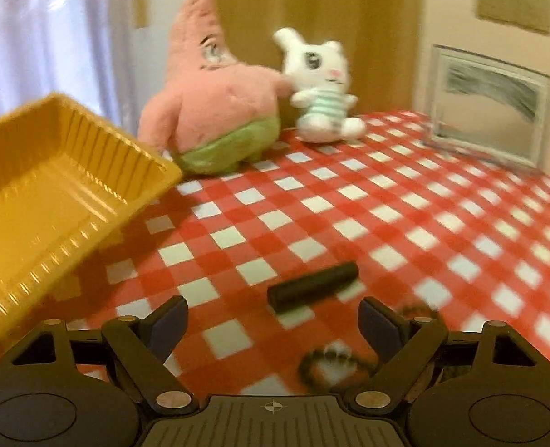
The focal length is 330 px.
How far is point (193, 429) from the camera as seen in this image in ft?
0.160

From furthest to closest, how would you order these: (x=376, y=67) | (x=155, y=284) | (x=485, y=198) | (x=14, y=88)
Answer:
(x=14, y=88) → (x=376, y=67) → (x=485, y=198) → (x=155, y=284)

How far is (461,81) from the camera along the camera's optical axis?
17.63 inches

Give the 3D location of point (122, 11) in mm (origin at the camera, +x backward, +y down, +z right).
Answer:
(-919, -733, -528)

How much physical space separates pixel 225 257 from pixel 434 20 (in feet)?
2.154

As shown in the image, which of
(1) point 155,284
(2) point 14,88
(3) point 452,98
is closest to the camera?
(1) point 155,284

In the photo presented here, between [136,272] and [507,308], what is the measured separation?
0.330 m

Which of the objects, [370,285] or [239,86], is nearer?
[370,285]

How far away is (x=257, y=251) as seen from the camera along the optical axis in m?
0.311

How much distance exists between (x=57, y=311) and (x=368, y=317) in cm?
25.0

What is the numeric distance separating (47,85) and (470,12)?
4.293 feet

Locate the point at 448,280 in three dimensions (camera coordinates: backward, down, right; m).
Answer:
(-0.273, 0.051, 0.155)

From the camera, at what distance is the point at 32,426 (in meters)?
0.040

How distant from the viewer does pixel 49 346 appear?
0.073 meters

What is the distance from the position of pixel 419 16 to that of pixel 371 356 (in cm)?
69.7

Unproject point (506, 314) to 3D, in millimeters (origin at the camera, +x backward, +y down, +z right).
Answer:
(-234, 79, 198)

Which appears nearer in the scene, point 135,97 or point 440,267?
point 440,267

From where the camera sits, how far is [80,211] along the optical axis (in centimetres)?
32.4

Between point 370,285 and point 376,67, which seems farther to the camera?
point 376,67

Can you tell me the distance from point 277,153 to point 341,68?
16.5cm

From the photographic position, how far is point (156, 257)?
11.82 inches

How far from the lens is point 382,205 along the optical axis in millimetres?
374

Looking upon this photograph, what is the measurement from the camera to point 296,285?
0.836 feet
